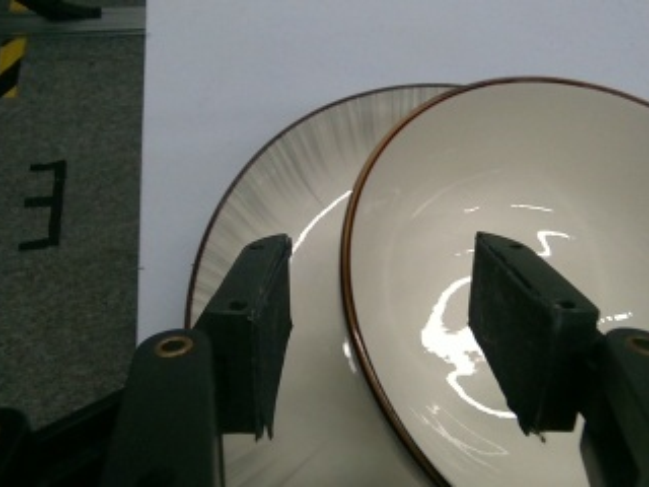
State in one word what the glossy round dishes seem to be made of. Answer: Ceramic
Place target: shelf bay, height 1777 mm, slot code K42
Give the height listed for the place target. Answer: The height listed for the place target is 1777 mm.
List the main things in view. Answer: Two dishes, a white surface, black gripper fingers, grey floor
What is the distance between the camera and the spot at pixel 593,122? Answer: 123 millimeters
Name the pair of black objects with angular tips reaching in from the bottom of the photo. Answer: Gripper fingers
